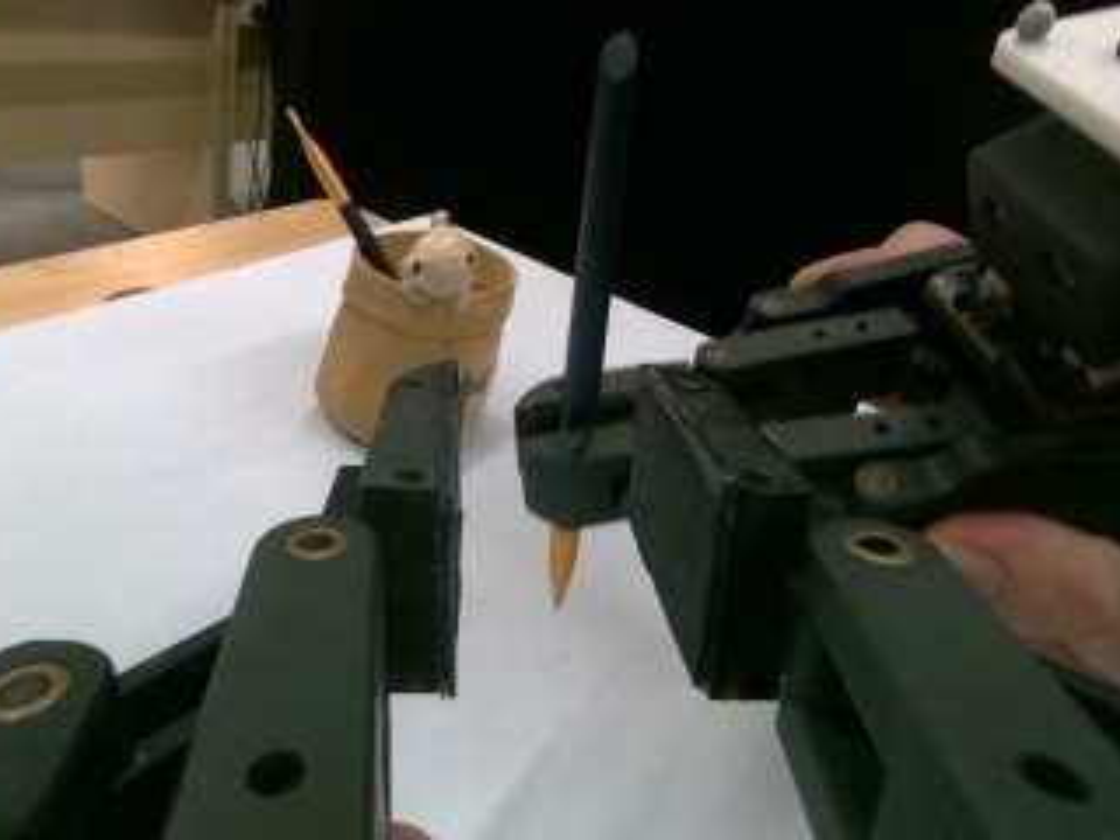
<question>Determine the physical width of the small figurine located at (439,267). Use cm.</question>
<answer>Around 2.7 cm across.</answer>
